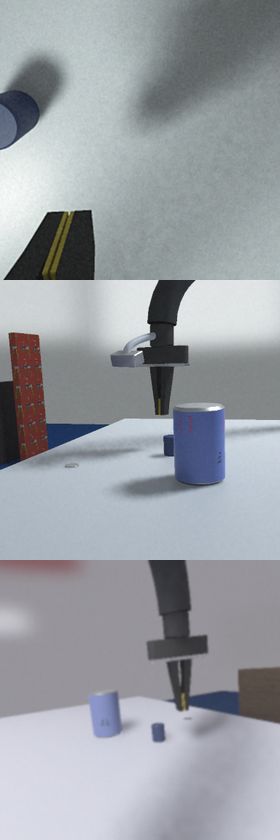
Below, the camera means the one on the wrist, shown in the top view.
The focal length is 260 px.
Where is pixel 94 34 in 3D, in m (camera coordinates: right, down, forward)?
(-0.028, -0.064, 0.156)

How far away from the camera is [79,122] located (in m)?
0.17

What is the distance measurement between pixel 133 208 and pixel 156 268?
0.06 m

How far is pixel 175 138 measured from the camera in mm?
180

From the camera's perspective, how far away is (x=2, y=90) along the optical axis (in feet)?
0.53

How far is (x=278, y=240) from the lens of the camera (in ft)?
0.70

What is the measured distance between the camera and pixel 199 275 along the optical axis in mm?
218

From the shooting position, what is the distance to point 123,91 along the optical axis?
167 mm

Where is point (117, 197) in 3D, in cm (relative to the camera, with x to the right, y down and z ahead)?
(-1.6, 4.3, 19.0)

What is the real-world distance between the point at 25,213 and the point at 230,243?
0.16 meters

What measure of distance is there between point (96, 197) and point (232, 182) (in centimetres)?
10.2

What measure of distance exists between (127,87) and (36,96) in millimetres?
59

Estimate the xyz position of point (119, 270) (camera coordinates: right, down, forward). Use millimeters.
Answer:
(-17, 107, 211)

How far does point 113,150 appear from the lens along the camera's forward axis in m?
0.18

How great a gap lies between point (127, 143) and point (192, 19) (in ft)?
0.29

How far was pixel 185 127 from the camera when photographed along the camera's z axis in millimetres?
178

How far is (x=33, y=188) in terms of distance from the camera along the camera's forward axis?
0.601ft

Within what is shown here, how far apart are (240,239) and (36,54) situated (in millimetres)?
204
